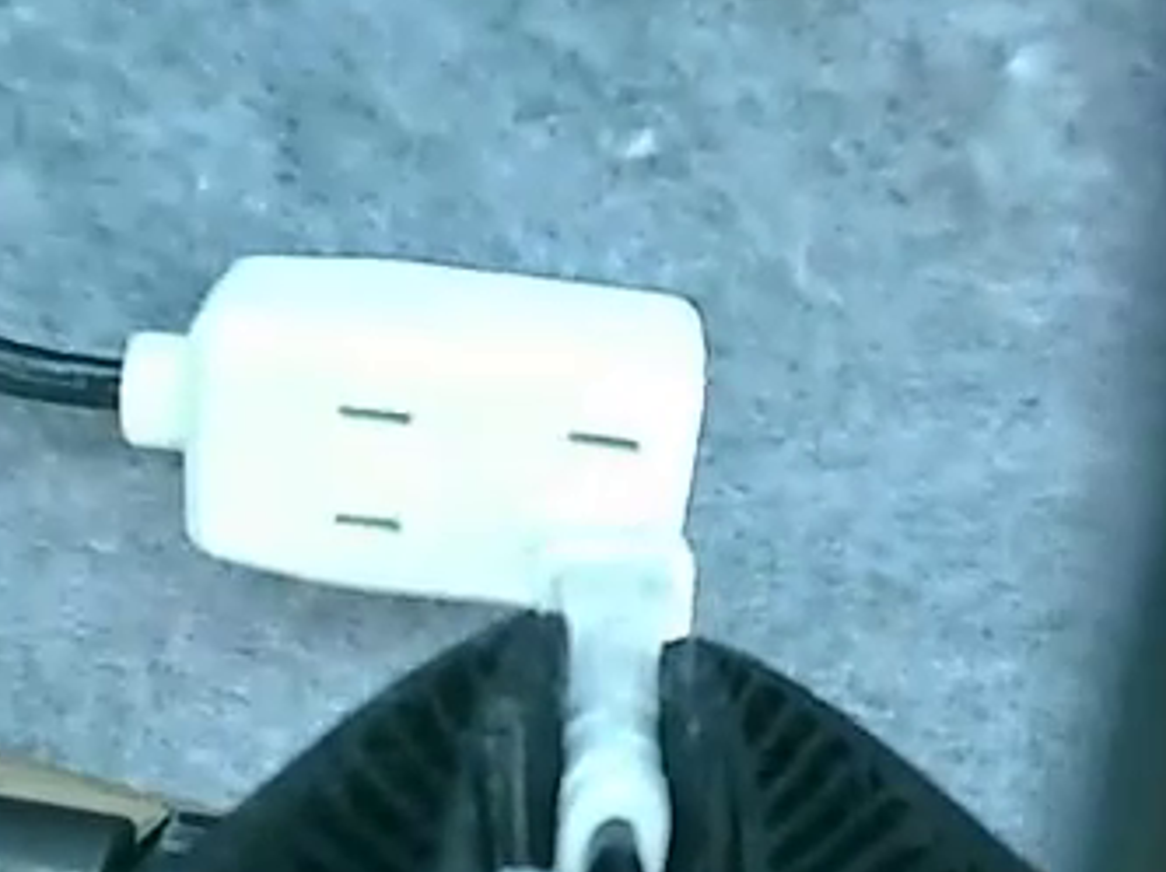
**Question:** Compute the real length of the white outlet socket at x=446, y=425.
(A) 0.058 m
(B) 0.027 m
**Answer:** (A)

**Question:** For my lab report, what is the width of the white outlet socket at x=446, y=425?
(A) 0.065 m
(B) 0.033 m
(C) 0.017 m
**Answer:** (B)

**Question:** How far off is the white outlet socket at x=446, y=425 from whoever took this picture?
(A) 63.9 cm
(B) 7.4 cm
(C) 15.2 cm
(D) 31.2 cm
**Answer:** (C)

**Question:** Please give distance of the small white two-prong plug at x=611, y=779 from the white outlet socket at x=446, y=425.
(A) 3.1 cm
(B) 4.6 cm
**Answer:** (B)

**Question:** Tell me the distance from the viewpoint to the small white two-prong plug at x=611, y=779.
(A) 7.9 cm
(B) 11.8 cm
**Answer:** (B)

